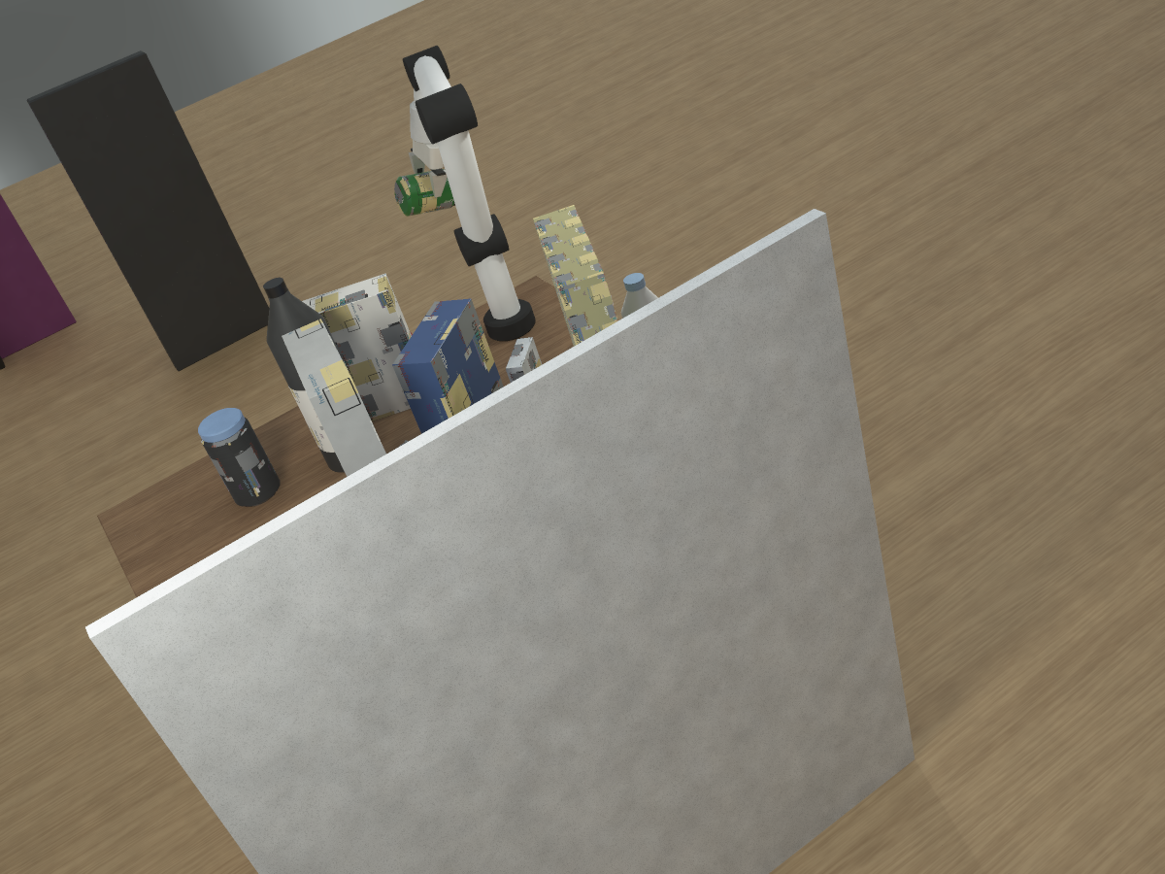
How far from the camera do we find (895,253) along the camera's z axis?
309.3cm

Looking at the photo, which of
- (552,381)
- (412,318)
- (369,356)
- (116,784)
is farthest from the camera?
(412,318)

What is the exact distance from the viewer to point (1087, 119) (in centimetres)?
338.9

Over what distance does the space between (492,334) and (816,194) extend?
173.7 cm

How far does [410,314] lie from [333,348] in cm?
203.3

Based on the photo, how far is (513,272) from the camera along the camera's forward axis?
11.738 feet

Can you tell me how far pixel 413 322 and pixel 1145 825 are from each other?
7.777 ft

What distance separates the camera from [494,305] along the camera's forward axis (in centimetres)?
200.1

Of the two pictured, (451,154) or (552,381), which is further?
(451,154)

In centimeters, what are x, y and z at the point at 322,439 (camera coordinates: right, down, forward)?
(-38.8, 0.4, 180.4)

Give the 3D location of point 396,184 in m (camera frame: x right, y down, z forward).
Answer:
(-0.371, -0.505, 2.410)

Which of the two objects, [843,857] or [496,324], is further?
[496,324]

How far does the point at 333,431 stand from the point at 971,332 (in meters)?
1.747

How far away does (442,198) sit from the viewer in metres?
2.411

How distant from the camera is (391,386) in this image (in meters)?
1.903

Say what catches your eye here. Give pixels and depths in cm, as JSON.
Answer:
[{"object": "jar", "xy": [239, 457], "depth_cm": 177.2}]

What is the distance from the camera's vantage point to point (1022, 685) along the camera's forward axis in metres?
1.945

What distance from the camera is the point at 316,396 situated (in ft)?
4.744
